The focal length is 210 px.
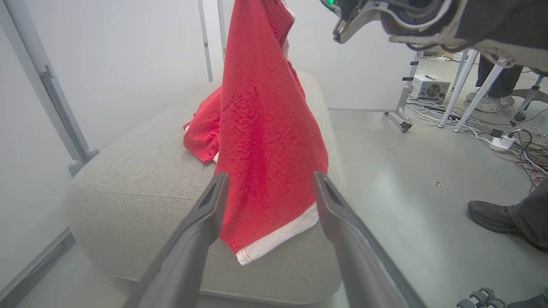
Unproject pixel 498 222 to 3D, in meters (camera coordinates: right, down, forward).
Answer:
(0.717, 0.189, 0.630)

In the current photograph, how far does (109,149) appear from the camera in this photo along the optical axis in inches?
17.51

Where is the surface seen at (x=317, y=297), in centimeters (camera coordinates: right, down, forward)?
(8.4, 26.4, 40.4)

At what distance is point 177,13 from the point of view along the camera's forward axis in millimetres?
1040

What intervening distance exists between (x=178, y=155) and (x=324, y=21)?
1.19 m

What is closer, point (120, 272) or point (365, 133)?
point (120, 272)

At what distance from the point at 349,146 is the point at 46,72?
1192 mm

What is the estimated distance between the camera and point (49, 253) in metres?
0.56

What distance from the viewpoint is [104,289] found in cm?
52.5

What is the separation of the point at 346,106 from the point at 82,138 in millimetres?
1343

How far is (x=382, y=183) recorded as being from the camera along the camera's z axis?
2.840 feet

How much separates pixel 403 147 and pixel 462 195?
1.236ft

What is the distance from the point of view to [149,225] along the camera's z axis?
13.52 inches

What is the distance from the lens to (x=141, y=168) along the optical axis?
0.37 meters

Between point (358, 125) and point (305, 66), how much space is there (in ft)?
1.66

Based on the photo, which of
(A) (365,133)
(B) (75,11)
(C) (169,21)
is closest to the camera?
(B) (75,11)

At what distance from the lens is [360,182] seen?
2.874ft

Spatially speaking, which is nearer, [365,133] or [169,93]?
[169,93]

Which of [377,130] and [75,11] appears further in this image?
[377,130]

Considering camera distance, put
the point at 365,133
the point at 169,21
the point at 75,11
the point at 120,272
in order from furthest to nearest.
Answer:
1. the point at 365,133
2. the point at 169,21
3. the point at 75,11
4. the point at 120,272

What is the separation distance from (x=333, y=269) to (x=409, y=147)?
1.00 metres

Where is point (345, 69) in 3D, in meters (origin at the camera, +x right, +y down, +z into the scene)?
(0.432, -0.575, 1.258)

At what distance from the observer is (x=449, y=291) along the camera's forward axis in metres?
0.51
